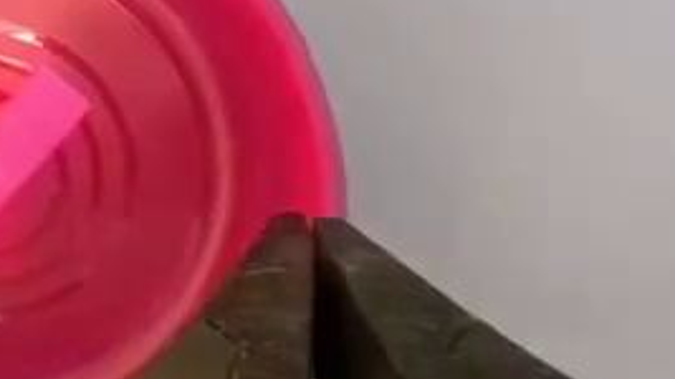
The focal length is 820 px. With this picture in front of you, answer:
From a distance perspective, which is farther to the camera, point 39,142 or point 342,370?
point 39,142

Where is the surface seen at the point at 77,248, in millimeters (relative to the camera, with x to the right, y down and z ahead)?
(-47, 11, 144)

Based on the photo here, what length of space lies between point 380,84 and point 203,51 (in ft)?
0.192

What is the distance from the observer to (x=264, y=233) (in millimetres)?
99

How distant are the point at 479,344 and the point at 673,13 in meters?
0.152

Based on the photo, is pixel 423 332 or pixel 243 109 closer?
pixel 423 332

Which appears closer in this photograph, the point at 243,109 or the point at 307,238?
the point at 307,238

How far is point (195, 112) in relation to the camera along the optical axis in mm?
140

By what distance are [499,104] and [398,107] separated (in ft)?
0.079

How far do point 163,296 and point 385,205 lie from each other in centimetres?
6.3

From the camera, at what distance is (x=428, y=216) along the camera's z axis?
0.195 m

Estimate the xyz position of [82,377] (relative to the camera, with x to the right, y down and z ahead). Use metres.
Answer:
(-0.046, 0.034, 0.147)

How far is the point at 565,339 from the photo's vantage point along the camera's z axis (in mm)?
211

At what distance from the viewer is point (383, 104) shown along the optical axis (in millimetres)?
186

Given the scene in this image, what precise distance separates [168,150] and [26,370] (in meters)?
0.047

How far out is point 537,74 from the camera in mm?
194

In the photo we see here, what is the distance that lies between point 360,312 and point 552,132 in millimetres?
130

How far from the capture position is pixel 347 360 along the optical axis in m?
0.084

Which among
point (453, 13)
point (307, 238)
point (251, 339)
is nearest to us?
point (251, 339)

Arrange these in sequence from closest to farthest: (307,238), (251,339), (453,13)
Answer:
(251,339) < (307,238) < (453,13)

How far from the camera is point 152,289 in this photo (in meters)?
0.148

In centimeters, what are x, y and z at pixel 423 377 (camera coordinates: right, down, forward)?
(0.6, 1.5, 6.7)

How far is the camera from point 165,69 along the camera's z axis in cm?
13.9
